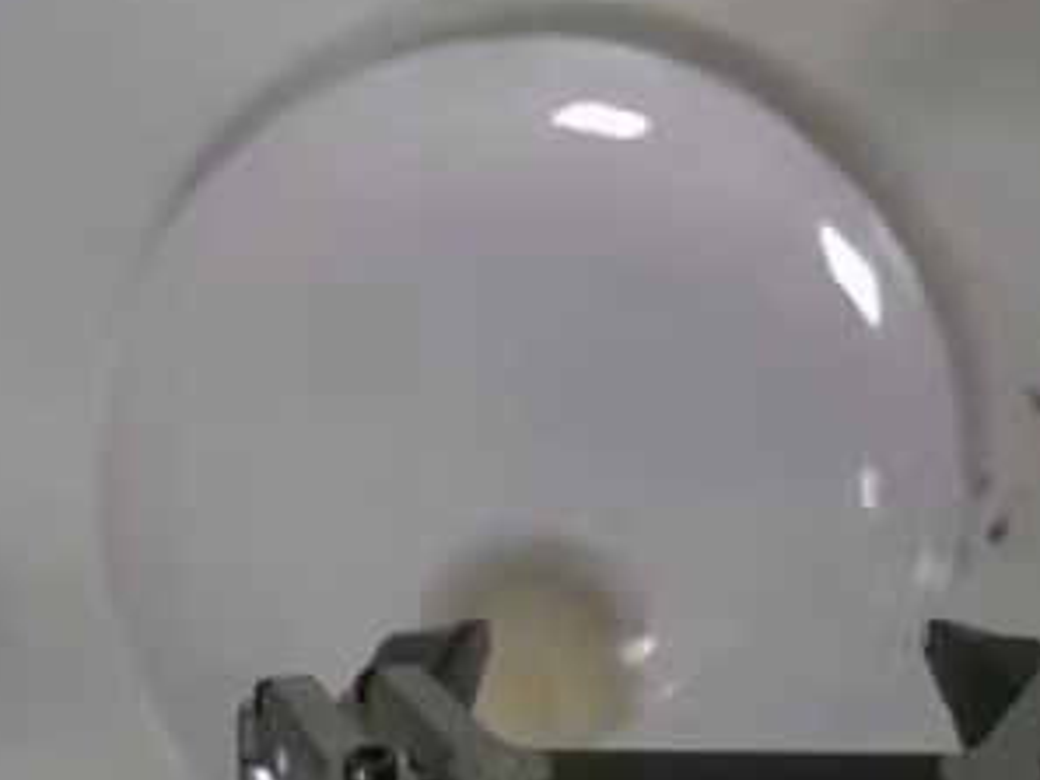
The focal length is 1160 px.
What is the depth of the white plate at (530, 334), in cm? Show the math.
Real size ~ 29.8 cm
Edge pixels: (111, 428), (950, 378)
Size in the image = sqrt((950 - 111)**2 + (428 - 378)**2) = 840 px
Depth = focal length * real size / size in the image = 1160 * 29.8 / 840 = 41.2 cm
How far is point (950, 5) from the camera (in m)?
0.45
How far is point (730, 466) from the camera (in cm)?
44.3
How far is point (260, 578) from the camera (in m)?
0.42
